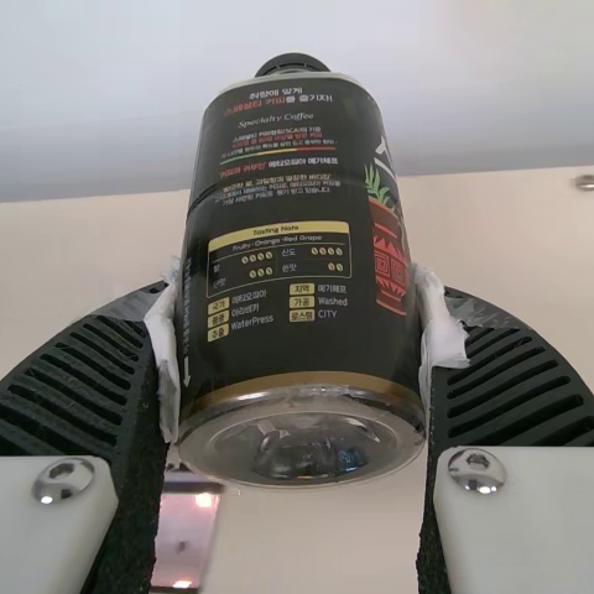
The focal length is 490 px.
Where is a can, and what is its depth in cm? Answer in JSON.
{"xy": [297, 324], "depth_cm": 9.2}
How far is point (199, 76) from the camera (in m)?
0.333
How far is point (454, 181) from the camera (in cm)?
31.8
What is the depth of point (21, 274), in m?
0.310
